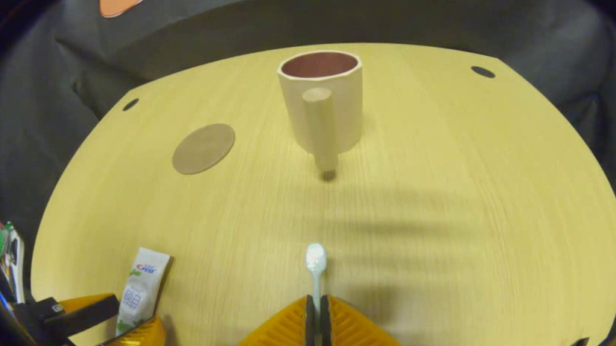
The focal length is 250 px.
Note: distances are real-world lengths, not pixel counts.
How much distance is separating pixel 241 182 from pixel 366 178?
0.426 ft

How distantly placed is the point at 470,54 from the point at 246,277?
715 millimetres

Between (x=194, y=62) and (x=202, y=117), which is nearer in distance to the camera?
(x=202, y=117)

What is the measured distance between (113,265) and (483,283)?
1.300ft

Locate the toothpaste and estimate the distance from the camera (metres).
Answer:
(144,286), 0.169 metres

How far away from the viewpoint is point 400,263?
17.4 cm

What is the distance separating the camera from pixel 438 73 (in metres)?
0.39

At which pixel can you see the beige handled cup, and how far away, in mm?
(322, 100), 184 mm

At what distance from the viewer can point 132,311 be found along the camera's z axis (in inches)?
5.51

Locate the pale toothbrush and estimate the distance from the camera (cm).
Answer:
(316, 259), 16.3 cm

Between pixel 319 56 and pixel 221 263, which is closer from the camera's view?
pixel 221 263

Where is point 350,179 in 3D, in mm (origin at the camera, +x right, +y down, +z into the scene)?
(42, 7, 240)

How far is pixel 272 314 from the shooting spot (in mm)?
160

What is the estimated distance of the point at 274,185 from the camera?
24.8 centimetres

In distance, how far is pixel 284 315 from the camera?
0.364 feet

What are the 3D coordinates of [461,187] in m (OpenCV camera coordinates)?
(0.155, 0.010, 0.215)

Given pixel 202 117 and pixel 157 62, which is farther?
pixel 157 62

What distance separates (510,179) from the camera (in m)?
0.21

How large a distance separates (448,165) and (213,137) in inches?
11.82

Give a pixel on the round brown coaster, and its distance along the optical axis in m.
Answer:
(202, 148), 0.314 m

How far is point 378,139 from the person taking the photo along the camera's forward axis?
27.4cm
